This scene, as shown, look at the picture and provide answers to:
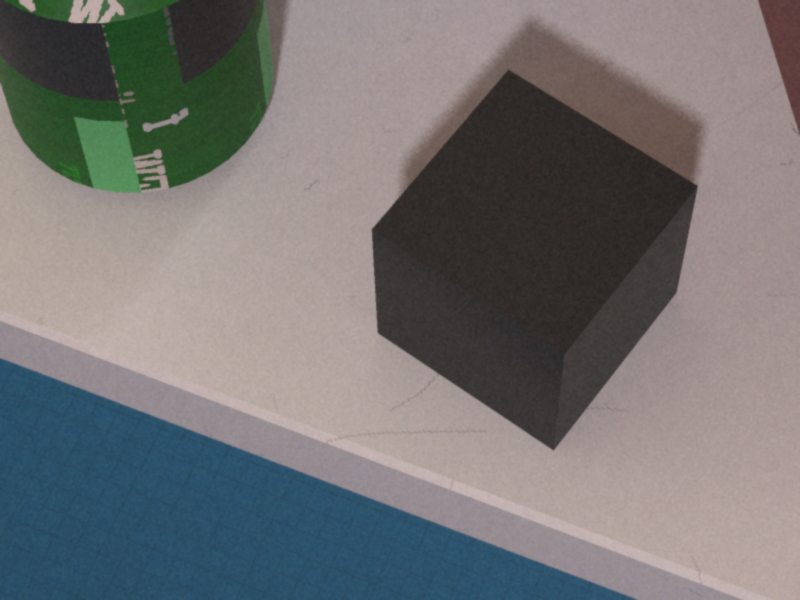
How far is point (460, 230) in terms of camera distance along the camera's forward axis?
1.747ft

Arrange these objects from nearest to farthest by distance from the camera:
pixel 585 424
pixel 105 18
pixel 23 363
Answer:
pixel 105 18
pixel 585 424
pixel 23 363

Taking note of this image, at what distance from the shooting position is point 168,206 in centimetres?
60.0

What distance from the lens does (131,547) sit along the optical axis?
1.568 meters

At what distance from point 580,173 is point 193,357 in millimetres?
112

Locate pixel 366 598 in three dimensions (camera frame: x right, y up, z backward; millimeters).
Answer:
(-23, -202, -1548)

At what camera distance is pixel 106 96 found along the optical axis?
553 millimetres

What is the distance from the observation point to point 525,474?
22.19 inches

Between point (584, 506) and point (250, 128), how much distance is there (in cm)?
13.3

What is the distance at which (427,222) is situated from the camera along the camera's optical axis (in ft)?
1.751

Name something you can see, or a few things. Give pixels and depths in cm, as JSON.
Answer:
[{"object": "cube", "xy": [530, 257], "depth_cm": 52.9}]

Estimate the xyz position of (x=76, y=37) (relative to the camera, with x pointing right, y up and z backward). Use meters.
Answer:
(-0.075, 0.061, -0.531)

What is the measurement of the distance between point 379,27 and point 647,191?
0.390 feet

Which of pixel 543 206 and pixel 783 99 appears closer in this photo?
pixel 543 206

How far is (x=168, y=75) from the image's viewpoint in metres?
0.550

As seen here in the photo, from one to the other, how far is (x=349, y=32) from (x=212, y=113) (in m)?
0.064

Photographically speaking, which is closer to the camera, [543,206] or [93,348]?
[543,206]

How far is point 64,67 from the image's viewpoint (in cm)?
54.4
